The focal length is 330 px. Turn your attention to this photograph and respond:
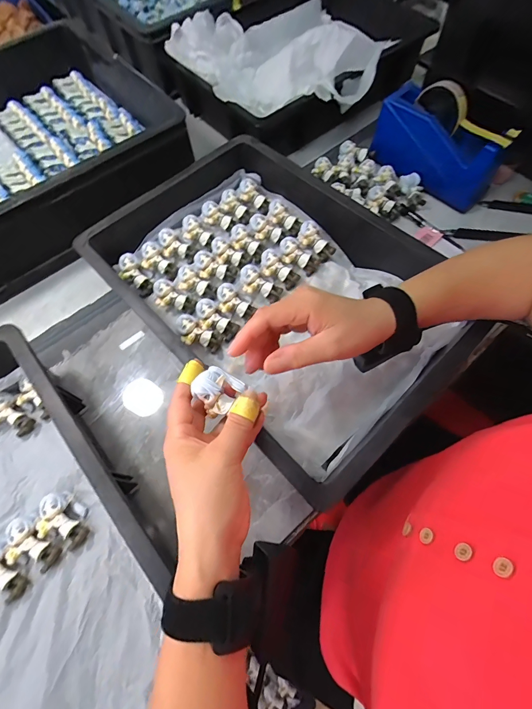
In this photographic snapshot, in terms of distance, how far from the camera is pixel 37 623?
32.4 centimetres

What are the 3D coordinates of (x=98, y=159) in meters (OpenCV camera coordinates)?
(-0.237, -0.275, 0.459)

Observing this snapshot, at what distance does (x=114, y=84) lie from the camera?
585mm

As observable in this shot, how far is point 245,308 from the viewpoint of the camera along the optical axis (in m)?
0.43

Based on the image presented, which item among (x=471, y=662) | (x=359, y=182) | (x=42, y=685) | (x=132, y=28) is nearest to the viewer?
(x=471, y=662)

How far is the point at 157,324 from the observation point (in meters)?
0.37

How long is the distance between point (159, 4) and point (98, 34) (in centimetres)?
15.1

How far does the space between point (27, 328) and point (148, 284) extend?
0.640ft

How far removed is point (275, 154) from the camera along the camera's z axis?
46.9cm

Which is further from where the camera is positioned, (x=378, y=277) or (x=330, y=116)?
(x=330, y=116)

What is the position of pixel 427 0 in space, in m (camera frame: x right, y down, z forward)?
(0.258, -0.564, 0.518)

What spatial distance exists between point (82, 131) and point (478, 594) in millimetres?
793

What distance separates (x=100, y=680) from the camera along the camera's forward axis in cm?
31.0

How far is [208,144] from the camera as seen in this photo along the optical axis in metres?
0.64

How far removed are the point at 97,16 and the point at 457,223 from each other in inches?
33.04

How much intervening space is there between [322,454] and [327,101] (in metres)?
0.53

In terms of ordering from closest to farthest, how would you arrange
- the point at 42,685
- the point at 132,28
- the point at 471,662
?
the point at 471,662
the point at 42,685
the point at 132,28

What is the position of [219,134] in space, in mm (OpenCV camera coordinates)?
(-90, -427, 632)

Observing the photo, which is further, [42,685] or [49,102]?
[49,102]

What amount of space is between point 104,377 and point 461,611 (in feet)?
1.45

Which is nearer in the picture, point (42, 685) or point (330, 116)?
point (42, 685)

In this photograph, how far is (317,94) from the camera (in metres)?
0.50

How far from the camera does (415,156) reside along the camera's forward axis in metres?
0.48
